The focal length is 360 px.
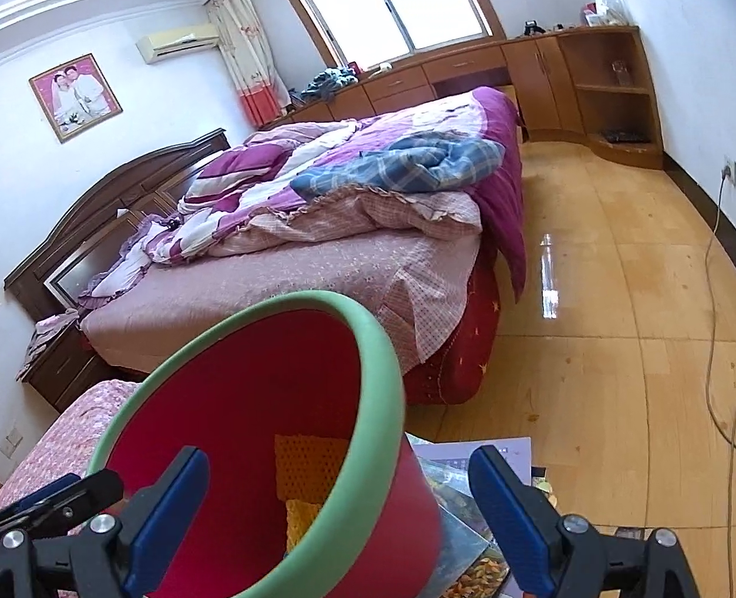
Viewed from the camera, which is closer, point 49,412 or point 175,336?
point 175,336

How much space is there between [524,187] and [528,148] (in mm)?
761

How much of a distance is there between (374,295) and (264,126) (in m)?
3.252

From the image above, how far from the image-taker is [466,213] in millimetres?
516

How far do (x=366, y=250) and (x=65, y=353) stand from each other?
177.3 cm

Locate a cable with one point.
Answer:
(711, 355)

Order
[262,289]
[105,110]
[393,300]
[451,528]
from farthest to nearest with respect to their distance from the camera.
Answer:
1. [105,110]
2. [262,289]
3. [393,300]
4. [451,528]

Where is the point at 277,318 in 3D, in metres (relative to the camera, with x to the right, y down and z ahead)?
(-0.072, 0.015, 0.282)

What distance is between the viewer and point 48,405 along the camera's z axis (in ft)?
4.689

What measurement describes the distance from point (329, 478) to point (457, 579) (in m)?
0.175

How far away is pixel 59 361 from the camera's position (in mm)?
1337

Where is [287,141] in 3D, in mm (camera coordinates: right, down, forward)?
(-368, -771, 1601)

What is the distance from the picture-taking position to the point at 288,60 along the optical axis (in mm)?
2942

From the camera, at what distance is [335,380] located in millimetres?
302

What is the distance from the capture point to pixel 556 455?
24.52 inches

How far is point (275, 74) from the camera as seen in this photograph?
9.737 feet

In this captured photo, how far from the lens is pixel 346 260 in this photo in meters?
0.598

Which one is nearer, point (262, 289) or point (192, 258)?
point (262, 289)
